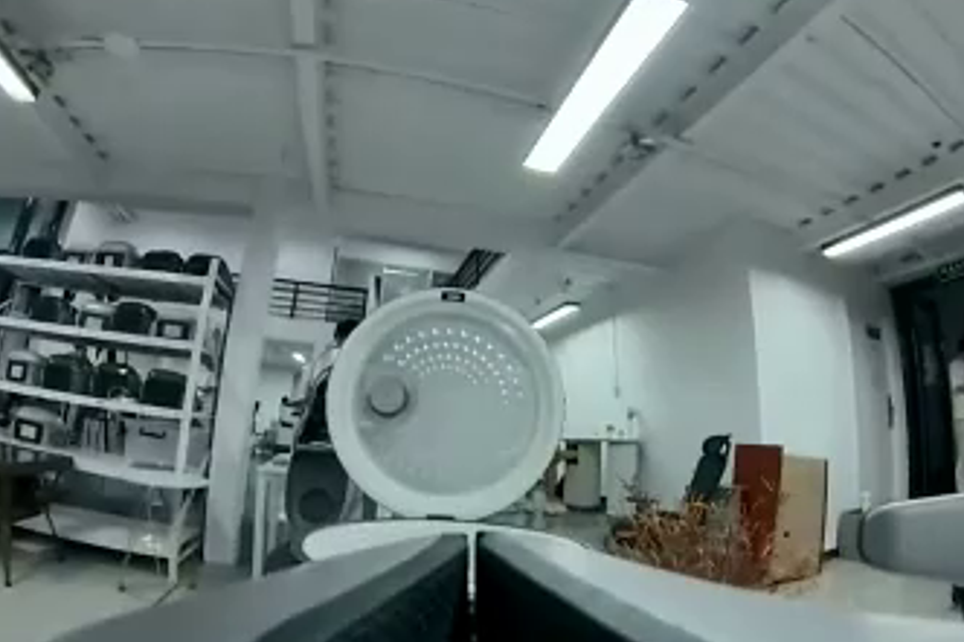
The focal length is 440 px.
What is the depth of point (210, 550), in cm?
256.2
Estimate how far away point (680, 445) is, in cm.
347.6
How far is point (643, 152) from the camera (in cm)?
254.0
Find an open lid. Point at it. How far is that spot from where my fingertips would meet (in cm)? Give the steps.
Where the fingertips would meet: pixel (493, 527), depth ≈ 11.0 cm
Open lid: pixel (442, 413), depth ≈ 49.0 cm
Ahead = object depth - fingertip depth = 49.0 - 11.0 = 38.0 cm
Right of the fingertips ≈ -3.1 cm
Down from the fingertips ≈ 4.6 cm
Total distance = √(ahead² + right² + down²) = √(38.0² + (-3.1)² + 4.6²) = 38.4 cm
